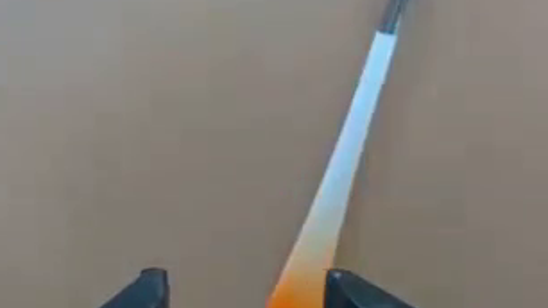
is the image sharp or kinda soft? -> It's fairly soft and low-res, with little fine detail.
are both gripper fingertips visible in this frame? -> Yes, both dark fingertips show along the bottom edge.
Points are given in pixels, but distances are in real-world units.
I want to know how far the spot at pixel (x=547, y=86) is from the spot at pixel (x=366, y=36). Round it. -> Roughly 2 inches.
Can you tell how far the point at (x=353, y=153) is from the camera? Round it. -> That's 7 inches.
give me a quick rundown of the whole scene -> A long, thin object lies on a plain brownish surface, running from the top right down toward the bottom center. It fades from pale blue-white to orange at the lower end, with a dark section at the top. Two dark gripper fingertips poke in from the bottom, the right one overlapping or right beside the orange end.
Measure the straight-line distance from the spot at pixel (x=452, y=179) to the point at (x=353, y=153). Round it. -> I'd say 1 inch.
